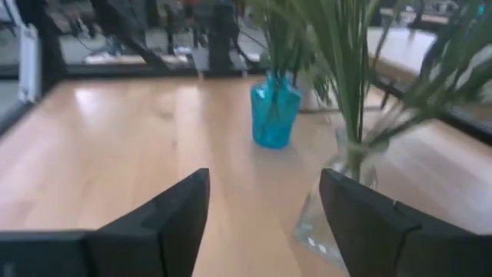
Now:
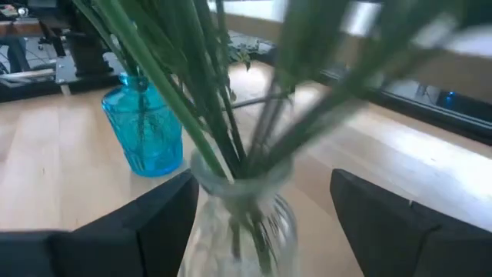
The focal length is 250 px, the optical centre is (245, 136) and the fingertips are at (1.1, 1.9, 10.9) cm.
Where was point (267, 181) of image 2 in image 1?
[373, 150]
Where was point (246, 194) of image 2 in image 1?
[361, 151]
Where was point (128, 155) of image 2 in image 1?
[256, 129]
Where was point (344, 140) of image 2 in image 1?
[425, 158]
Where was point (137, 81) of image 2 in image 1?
[276, 82]
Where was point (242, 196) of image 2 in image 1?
[359, 151]
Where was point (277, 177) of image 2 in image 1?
[379, 149]
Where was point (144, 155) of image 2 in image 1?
[267, 131]
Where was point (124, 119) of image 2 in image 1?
[263, 105]
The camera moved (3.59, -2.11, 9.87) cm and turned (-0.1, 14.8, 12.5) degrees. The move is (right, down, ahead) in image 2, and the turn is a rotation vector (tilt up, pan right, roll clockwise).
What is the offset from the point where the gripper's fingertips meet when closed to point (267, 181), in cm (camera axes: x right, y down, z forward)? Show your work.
In image 1: (373, 150)
Lens distortion: small
Without the rotation = (373, 150) rotated by (0.1, -14.8, -12.5) degrees = (300, 129)
Shift in y = 129 - 181 = -52 px
Pixels from centre = 129 - 136 = -7 px
Depth = (focal length × move down - pixels from centre × move ahead) / shift = (250 × (-2.11) - (-7) × 9.87) / (-52) = (-527.5 - (-69.09)) / (-52) = -458.41 / (-52) = 8.8 cm
Right of the camera = (x - centre x) × depth / focal length = (267 - 245) × 8.8 / 250 = 0.8 cm
Down from the camera = (y - centre y) × depth / focal length = (181 - 136) × 8.8 / 250 = 1.6 cm
From the fingertips = (right, down, depth) - fingertips = (0.8, 1.6, 8.8) - (1.1, 1.9, 10.9) = (-0.3, -0.3, -2.1) cm
Is that point where the fingertips would close? yes
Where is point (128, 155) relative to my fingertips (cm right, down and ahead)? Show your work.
In image 1: (256, 129)
Lens distortion: small
Without the rotation = (256, 129) rotated by (0.1, -14.8, -12.5) degrees = (189, 133)
Shift in x = 189 - 128 = 61 px
Pixels from centre = 189 - 245 = -56 px
Depth = (focal length × move right - pixels from centre × move ahead) / shift = (250 × 3.59 - (-56) × 9.87) / 61 = (897.5 - (-552.72)) / 61 = 1450.22 / 61 = 23.8 cm
Right of the camera = (x - centre x) × depth / focal length = (128 - 245) × 23.8 / 250 = -11.1 cm
Down from the camera = (y - centre y) × depth / focal length = (155 - 136) × 23.8 / 250 = 1.8 cm
From the fingertips = (right, down, depth) - fingertips = (-11.1, 1.8, 23.8) - (1.1, 1.9, 10.9) = (-12.2, -0.1, 12.9) cm
Is that point where the fingertips would close? no
